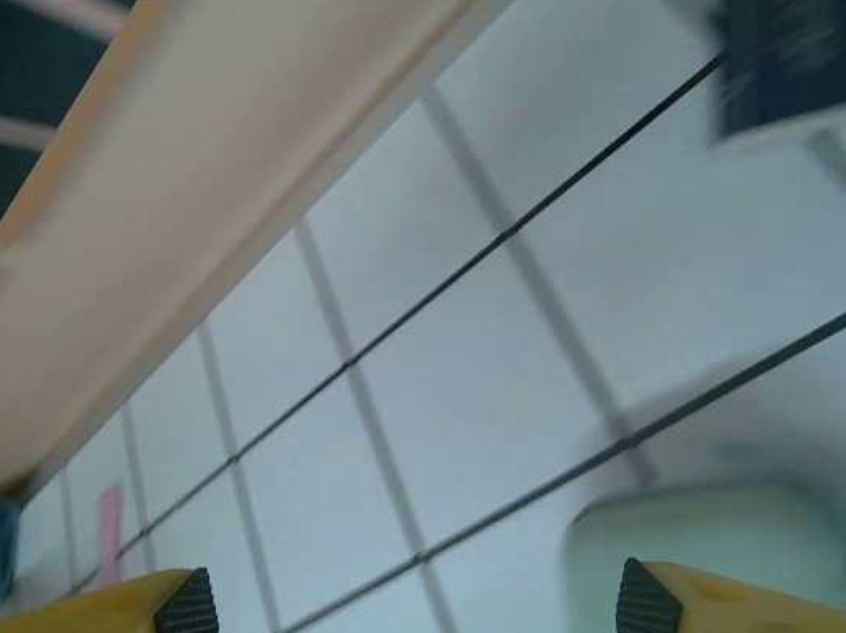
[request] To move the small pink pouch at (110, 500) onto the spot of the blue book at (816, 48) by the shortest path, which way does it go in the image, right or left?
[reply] Right.
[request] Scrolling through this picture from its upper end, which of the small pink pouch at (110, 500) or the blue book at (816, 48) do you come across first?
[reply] The blue book.
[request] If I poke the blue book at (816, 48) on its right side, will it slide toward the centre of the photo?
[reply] Yes.
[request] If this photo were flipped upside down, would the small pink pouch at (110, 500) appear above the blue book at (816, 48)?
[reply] Yes.
